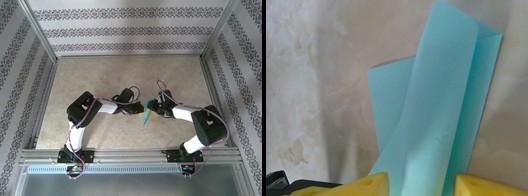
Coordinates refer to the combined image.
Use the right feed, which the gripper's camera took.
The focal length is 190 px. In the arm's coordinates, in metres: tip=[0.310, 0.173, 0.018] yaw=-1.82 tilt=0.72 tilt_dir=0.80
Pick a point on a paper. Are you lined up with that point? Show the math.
Paper: at (437, 123)
Where the gripper would land if it went straight down: (423, 182)
Error right in the picture ≈ 0.009 m
Error up in the picture ≈ 0.030 m
Picture right, in the arm's axes = (cos(yaw), sin(yaw)) = (cos(-1.82), sin(-1.82)) = (-0.247, -0.969)
Picture up, in the arm's axes = (-sin(yaw), cos(yaw)) = (0.969, -0.247)
Move = error right × picture right + error up × picture up = 0.009 × (-0.247, -0.969) + 0.030 × (0.969, -0.247) = (0.027, -0.016) m
New position = tip + move = (0.310, 0.173) + (0.027, -0.016) = (0.337, 0.157) m
Length of the move = √(0.027² + (-0.016)²) = 0.031 m
Lined up (within 0.02 m)? 0.031 ≥ 0.02, so no
